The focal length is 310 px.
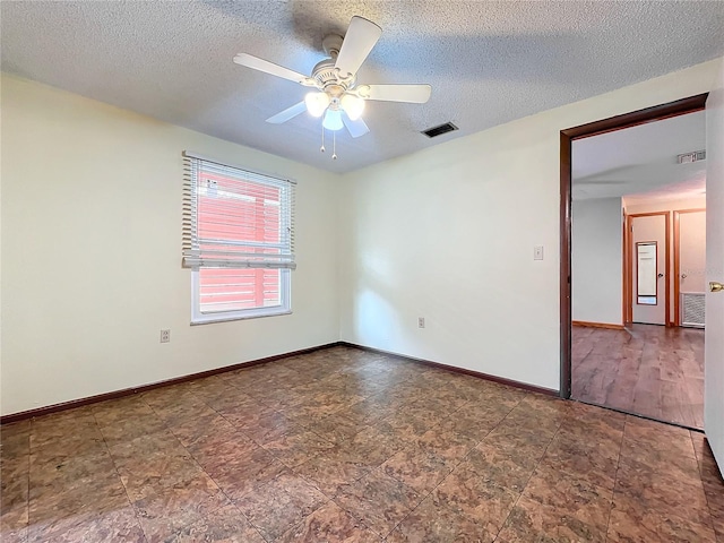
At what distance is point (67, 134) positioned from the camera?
90.7 inches

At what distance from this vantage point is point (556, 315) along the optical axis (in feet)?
8.20

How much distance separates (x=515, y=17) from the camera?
1588mm

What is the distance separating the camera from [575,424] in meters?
2.04

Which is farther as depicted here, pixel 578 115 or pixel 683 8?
pixel 578 115

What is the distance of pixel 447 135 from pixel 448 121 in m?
0.28

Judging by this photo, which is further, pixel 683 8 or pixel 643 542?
pixel 683 8

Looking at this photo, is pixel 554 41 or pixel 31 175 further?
pixel 31 175

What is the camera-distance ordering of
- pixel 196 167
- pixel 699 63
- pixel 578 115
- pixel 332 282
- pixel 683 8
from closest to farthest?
pixel 683 8 → pixel 699 63 → pixel 578 115 → pixel 196 167 → pixel 332 282

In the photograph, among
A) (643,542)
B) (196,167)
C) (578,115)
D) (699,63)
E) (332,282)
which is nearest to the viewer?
(643,542)

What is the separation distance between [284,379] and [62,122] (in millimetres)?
2623

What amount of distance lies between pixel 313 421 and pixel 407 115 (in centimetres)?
245

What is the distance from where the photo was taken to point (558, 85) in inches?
86.0

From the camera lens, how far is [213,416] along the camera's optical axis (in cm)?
219

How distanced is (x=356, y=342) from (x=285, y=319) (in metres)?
0.99

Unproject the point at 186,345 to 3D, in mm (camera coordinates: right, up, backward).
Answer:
(-1611, -678, -2883)

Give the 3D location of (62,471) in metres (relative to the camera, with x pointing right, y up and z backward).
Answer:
(-1.51, -1.01, -1.59)

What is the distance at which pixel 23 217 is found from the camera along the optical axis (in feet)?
7.00

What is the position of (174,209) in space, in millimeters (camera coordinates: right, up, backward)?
(-1677, 552, -2820)

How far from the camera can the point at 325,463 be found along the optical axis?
1.65 m

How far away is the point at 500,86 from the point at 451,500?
250 centimetres

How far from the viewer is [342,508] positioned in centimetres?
133

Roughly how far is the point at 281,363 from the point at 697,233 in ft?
23.7
